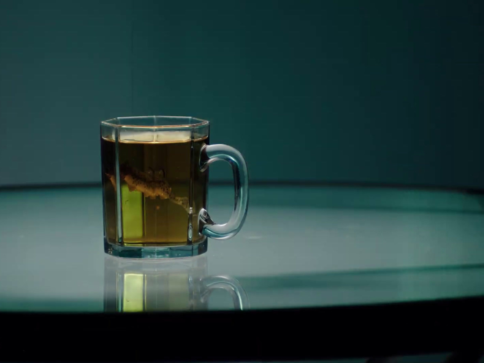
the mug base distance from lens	818 mm
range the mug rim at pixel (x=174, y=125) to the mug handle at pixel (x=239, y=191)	66 mm
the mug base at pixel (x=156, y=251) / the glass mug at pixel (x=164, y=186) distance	45 mm
